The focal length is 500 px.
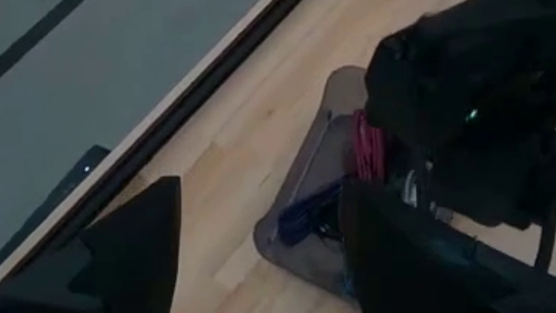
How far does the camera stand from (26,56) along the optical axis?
1616mm

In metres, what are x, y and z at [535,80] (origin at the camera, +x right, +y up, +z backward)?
(0.127, 0.038, -0.260)

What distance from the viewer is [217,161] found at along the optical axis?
52.4 centimetres

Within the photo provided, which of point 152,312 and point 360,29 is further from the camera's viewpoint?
point 360,29

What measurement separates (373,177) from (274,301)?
14.7 centimetres

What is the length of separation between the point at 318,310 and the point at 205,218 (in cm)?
13.8

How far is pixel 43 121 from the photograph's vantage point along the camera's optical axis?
151.8 centimetres

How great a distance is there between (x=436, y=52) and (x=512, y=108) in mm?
90

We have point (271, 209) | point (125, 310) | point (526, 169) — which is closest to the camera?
point (125, 310)

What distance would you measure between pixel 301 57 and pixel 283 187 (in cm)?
15.6

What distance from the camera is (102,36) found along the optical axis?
64.36 inches

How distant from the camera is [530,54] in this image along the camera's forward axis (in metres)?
0.23

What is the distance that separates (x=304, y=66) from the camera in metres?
0.56

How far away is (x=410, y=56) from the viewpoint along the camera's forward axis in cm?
24.3

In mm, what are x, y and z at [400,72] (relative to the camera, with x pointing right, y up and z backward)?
(60, 42, -253)

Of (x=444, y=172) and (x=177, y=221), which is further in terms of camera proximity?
(x=444, y=172)

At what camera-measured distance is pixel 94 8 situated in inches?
66.12

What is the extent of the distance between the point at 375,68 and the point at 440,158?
7.1cm

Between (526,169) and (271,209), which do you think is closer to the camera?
(526,169)

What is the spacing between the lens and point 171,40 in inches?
63.62

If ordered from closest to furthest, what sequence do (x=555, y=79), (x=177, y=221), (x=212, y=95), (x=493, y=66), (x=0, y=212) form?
(x=177, y=221) → (x=493, y=66) → (x=555, y=79) → (x=212, y=95) → (x=0, y=212)

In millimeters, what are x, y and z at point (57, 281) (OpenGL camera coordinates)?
(-28, -16, -61)

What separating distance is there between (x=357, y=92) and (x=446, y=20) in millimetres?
322
